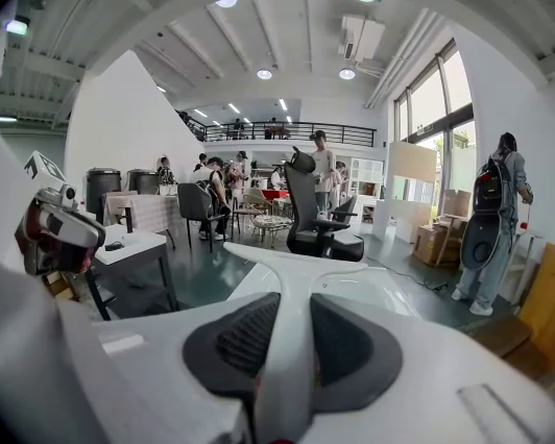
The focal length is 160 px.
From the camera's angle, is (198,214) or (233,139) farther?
(233,139)

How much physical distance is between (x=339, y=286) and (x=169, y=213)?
1.923 metres

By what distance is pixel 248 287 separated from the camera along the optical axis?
0.541 m

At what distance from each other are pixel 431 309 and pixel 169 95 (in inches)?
435.76

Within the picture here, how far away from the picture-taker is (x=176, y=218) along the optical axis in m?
1.826

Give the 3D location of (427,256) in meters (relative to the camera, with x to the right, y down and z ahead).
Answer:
(2.044, 0.515, 1.593)

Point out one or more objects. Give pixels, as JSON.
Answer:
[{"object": "white handle", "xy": [288, 295]}]

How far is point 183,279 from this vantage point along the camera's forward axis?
1293mm

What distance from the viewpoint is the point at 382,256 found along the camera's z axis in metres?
1.966

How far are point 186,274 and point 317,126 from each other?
653.0 centimetres

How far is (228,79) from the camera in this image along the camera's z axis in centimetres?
534.6

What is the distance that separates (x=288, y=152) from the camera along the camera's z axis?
6019 millimetres

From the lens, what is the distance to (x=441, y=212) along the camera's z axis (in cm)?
214.3

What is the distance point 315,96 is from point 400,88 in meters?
3.228

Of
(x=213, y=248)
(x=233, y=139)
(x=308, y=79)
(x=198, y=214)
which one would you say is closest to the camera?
(x=198, y=214)

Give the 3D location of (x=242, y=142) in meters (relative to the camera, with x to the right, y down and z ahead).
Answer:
(-1.526, -3.323, 6.164)

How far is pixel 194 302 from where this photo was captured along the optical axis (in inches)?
41.05

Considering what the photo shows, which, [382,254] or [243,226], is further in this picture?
[243,226]
